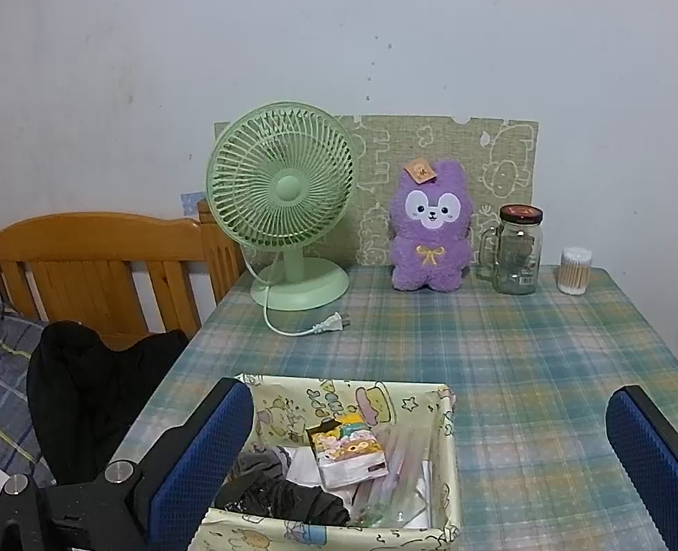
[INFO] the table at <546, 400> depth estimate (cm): 44.0
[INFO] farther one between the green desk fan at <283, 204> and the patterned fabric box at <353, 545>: green desk fan
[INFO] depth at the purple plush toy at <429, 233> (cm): 67.6
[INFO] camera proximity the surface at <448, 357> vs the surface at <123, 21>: surface at <448, 357>
